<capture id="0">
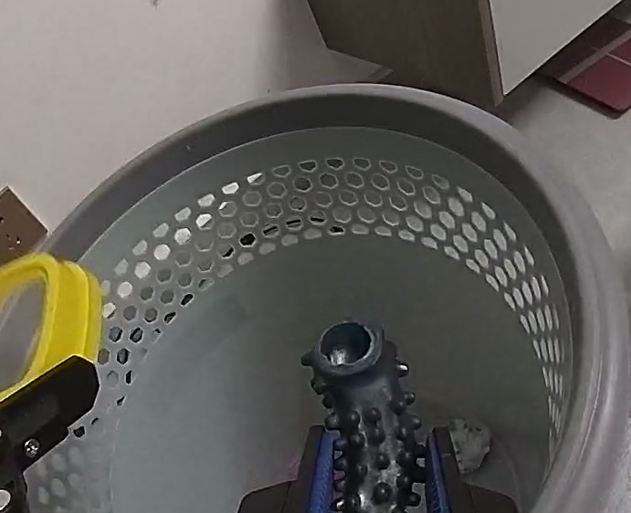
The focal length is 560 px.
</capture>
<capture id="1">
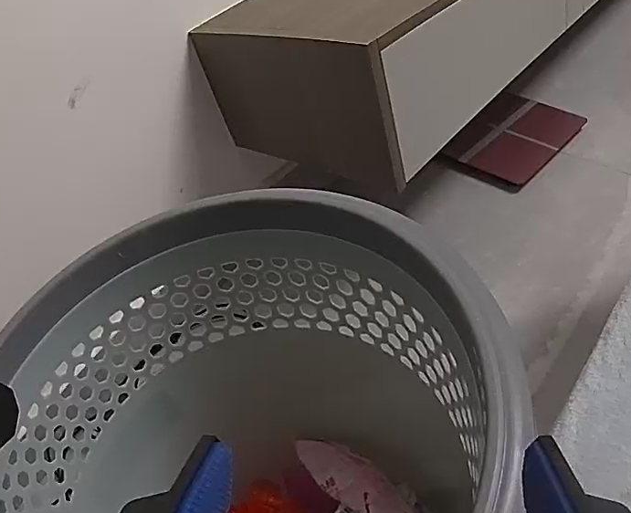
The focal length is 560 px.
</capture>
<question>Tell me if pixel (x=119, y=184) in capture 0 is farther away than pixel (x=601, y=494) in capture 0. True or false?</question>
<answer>true</answer>
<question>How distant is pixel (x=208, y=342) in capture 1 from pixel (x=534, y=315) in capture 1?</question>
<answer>Somewhere around 54 centimetres.</answer>
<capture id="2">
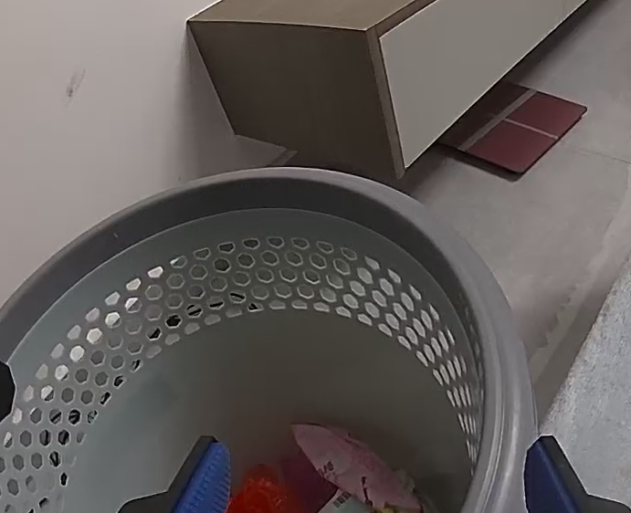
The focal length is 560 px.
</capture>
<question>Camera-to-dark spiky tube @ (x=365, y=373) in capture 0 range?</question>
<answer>Looks like 12 centimetres.</answer>
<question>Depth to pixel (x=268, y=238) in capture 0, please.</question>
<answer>Close to 32 centimetres.</answer>
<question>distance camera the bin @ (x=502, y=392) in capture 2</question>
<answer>16 centimetres, roughly.</answer>
